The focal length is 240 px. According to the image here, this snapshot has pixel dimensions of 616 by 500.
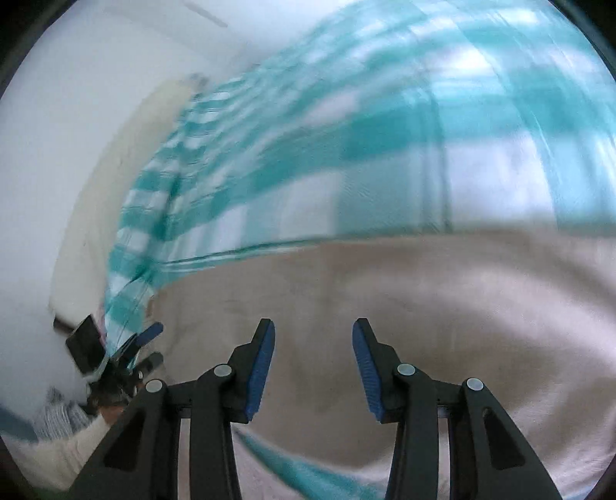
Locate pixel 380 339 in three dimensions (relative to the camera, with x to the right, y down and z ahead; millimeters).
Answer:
(42, 45, 132)

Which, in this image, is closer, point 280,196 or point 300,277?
point 300,277

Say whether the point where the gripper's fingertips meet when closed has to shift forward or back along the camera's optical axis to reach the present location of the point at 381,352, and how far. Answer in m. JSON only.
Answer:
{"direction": "back", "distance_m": 0.041}

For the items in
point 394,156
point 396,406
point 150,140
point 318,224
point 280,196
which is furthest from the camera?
point 150,140

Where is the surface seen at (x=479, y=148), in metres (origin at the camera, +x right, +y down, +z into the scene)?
(0.116, -0.079, 0.117)

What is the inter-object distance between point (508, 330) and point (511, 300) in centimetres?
1.5

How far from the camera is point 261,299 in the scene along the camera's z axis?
21.8cm

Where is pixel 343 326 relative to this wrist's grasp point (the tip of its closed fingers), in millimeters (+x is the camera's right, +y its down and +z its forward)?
(21, 5, 23)

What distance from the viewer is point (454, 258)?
0.382 feet

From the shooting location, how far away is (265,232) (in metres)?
0.251

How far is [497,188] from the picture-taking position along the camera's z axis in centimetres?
10.5

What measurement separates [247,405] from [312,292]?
0.388ft

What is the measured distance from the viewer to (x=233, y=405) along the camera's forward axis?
65mm

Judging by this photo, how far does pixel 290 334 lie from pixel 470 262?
0.138 metres

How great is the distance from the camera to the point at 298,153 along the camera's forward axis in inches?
10.36

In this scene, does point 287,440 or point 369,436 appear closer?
point 369,436

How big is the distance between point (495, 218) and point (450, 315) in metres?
0.062

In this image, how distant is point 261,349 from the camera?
0.308 ft

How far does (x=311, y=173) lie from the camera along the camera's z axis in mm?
231

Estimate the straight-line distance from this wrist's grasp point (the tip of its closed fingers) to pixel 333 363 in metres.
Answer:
0.037

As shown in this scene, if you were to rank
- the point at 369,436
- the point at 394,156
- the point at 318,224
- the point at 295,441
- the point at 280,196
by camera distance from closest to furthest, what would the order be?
the point at 369,436 < the point at 295,441 < the point at 394,156 < the point at 318,224 < the point at 280,196

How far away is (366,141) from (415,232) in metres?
0.108

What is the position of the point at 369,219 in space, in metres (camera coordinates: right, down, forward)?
(0.042, -0.031, 0.165)

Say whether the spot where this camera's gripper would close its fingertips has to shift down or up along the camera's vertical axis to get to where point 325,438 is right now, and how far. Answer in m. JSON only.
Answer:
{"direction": "down", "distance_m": 0.081}

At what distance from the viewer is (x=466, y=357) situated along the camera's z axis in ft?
0.311

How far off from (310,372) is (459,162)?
0.180 metres

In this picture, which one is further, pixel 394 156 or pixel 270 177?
pixel 270 177
